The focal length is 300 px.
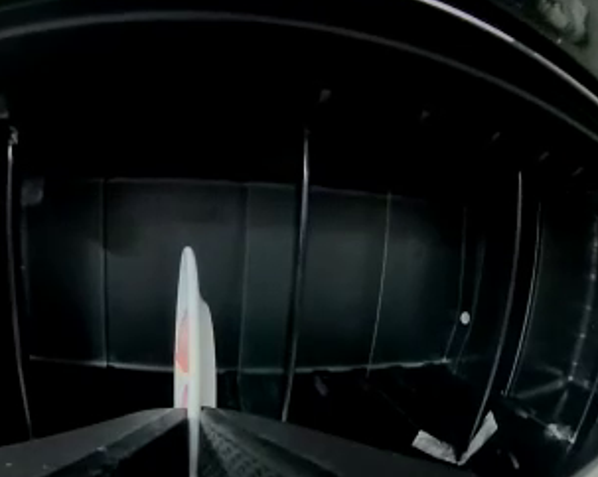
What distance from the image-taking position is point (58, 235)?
334 millimetres

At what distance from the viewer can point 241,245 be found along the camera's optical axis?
431mm

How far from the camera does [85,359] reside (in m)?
0.353

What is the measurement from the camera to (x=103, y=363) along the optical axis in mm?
363

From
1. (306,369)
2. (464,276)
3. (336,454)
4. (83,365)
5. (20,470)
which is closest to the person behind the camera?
(20,470)

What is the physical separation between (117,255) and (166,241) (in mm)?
77

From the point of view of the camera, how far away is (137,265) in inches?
14.93

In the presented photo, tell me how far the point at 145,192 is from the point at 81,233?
0.115 metres

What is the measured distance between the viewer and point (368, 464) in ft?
0.225

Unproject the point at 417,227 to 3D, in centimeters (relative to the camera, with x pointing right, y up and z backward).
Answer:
(20.5, 2.0, -53.6)

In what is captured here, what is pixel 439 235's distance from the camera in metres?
0.556

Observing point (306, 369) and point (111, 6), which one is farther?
point (306, 369)

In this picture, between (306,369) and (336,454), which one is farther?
(306,369)

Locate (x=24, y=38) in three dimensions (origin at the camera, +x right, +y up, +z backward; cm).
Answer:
(-11.3, 9.8, -8.3)

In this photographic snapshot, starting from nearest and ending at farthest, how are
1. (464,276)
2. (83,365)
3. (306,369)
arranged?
(83,365) < (306,369) < (464,276)

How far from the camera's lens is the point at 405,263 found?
530 millimetres

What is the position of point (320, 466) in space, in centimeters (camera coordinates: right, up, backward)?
(0.9, -5.6, -6.6)

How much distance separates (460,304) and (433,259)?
0.403 feet

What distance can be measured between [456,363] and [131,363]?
1.994ft

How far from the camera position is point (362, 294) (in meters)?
0.505

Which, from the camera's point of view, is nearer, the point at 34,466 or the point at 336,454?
the point at 34,466

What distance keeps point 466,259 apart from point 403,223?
170 mm

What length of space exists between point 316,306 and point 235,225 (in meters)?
0.182
